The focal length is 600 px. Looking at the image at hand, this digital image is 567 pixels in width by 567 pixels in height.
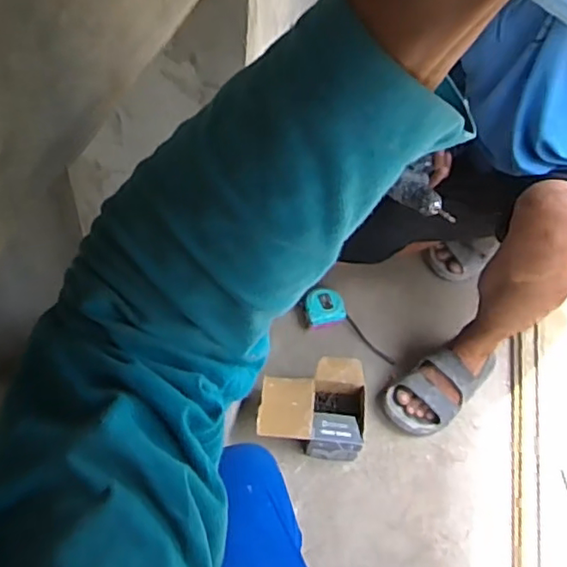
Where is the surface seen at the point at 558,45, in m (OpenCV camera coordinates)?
(0.373, -0.322, 0.820)

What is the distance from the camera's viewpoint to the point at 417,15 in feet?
0.52

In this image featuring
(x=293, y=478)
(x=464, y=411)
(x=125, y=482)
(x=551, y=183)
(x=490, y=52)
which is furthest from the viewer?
(x=464, y=411)

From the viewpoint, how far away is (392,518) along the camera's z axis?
1.03 metres

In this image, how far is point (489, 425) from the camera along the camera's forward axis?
1.13 m

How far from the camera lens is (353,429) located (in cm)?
103.1

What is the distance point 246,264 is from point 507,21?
82.2 cm

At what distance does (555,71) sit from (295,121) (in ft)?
2.65

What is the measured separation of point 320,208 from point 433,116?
0.05 meters

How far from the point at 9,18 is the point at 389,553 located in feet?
3.26

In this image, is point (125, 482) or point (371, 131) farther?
point (125, 482)

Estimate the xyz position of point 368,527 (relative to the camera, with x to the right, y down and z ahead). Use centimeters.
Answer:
(14.2, 40.9, 101.6)

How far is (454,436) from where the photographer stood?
1123 millimetres

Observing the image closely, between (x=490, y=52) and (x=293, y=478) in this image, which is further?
(x=293, y=478)

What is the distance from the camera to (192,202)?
22.4 cm

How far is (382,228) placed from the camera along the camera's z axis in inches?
44.76

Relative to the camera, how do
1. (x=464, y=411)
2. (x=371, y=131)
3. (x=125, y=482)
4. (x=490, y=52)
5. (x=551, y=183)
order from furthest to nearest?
(x=464, y=411), (x=490, y=52), (x=551, y=183), (x=125, y=482), (x=371, y=131)

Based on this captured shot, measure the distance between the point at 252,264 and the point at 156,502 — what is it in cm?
9.6

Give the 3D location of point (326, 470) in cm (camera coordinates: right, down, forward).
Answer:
(7.5, 33.0, 106.8)

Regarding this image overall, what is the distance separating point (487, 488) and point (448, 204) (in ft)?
1.86

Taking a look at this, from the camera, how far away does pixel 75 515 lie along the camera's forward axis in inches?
8.38

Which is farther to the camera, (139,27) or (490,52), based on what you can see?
(490,52)

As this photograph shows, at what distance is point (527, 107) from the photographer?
933 mm
